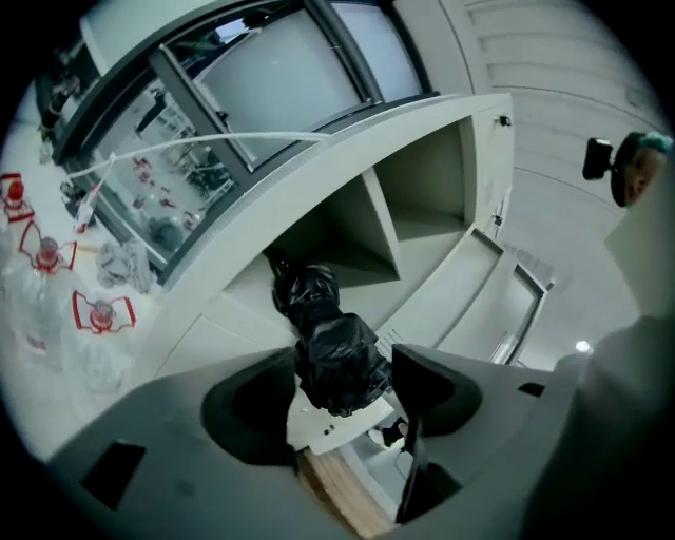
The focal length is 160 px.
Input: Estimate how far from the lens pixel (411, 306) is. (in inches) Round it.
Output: 11 inches
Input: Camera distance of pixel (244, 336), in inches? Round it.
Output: 5 inches
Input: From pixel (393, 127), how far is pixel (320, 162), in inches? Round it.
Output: 3 inches
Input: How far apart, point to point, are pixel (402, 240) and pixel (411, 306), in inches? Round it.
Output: 7 inches
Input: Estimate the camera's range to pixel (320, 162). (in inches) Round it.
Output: 4 inches
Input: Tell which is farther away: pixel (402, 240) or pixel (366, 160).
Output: pixel (402, 240)
